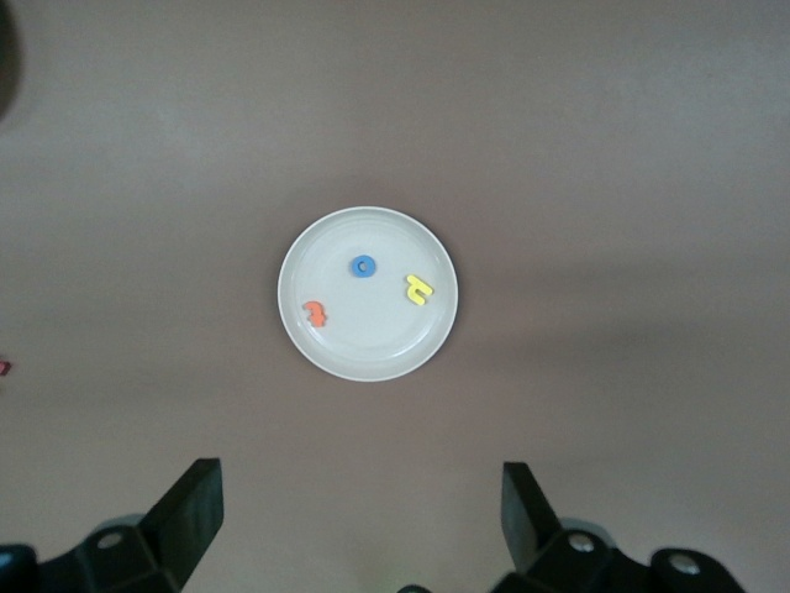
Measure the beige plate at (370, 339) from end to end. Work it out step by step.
True size ~ 19.9 cm
Endpoints: (278, 294), (458, 294)
Size in the image = 458 - 278 = 180 px
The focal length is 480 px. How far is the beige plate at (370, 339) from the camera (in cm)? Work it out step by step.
Depth = focal length * true size / size in the image = 480 * 19.9 / 180 = 53.1 cm
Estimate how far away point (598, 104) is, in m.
0.50
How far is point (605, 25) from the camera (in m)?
0.48
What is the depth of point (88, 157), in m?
0.52
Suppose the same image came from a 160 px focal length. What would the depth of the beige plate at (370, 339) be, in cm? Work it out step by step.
Depth = focal length * true size / size in the image = 160 * 19.9 / 180 = 17.7 cm
